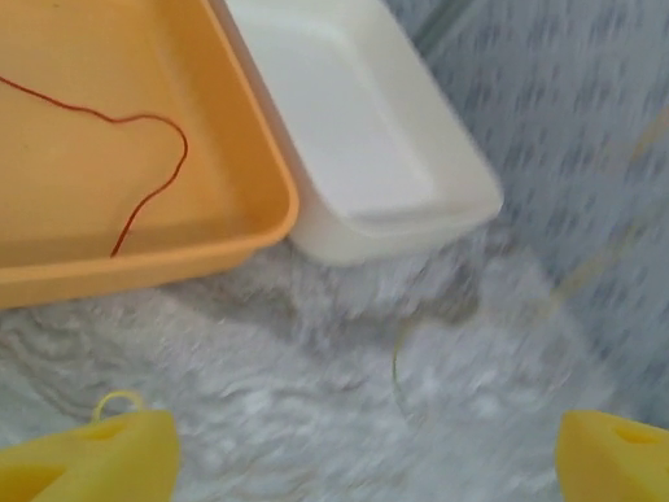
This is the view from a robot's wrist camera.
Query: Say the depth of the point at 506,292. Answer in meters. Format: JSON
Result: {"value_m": 0.594}
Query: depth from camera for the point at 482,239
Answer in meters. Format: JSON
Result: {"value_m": 0.628}
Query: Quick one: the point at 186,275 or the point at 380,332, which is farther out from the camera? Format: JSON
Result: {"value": "point at 380,332"}
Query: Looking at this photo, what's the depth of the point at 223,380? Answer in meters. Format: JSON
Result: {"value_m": 0.362}
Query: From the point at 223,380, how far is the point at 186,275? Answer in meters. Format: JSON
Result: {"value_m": 0.079}
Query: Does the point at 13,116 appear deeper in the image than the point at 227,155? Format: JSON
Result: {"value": false}
